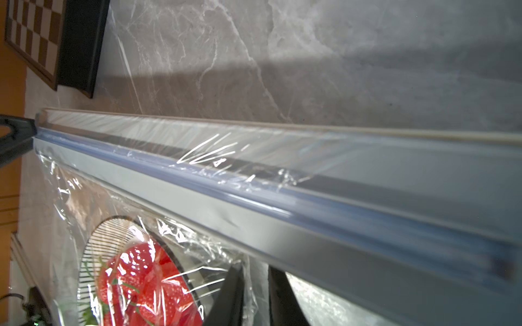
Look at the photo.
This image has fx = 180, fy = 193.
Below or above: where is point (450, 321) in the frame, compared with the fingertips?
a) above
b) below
b

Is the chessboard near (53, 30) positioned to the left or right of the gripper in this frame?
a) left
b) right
a

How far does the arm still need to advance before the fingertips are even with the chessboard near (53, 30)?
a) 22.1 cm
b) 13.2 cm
a

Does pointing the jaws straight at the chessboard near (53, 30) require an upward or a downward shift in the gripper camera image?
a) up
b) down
a

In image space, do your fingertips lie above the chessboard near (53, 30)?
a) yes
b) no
b

